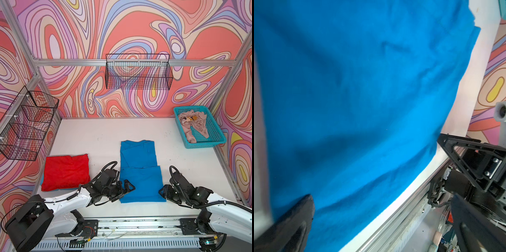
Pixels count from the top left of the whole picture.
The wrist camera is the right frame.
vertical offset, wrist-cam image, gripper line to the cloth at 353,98 Up by 2.4 inches
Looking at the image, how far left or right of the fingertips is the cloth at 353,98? Left by 0.6 inches
